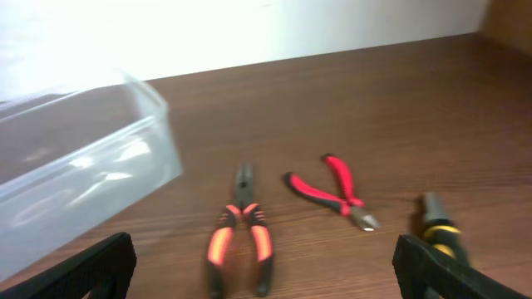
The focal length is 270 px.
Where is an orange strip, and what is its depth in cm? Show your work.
Position in the image: (220, 239)
Edges: (213, 262), (224, 228)
Span in the image = sqrt((224 - 213)^2 + (262 - 228)^2) = 36 px
True span ≈ 3.3 cm
Depth = focal length * true span / span in the image = 270 * 3.3 / 36 = 24.8 cm
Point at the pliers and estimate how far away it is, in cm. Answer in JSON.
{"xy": [347, 207], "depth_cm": 27.6}
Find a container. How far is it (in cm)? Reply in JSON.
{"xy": [89, 153], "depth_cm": 25.0}
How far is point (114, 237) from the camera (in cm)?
8.5
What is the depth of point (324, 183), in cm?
31.4
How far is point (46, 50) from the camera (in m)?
0.54
